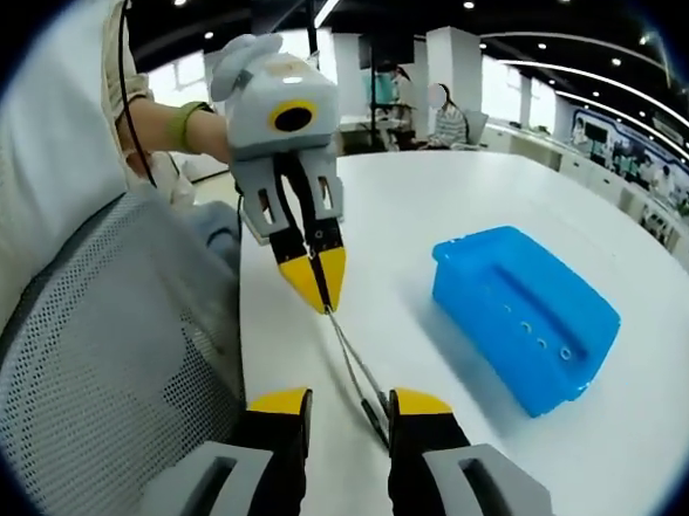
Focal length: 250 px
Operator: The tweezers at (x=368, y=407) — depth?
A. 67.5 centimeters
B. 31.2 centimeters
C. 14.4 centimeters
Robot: C.
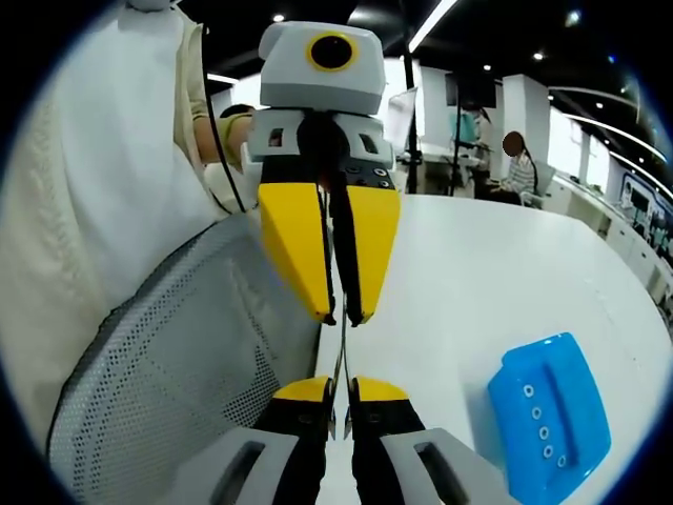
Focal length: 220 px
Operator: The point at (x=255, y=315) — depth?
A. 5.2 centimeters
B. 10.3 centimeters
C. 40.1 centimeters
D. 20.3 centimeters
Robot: D.
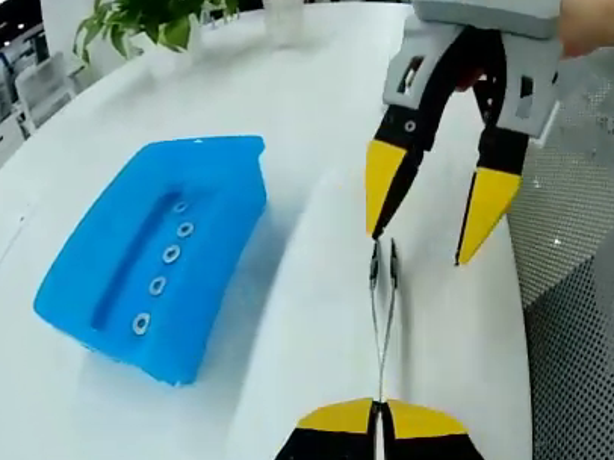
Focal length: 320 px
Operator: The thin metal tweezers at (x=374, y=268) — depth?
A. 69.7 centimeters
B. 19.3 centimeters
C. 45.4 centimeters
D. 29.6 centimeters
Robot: B.
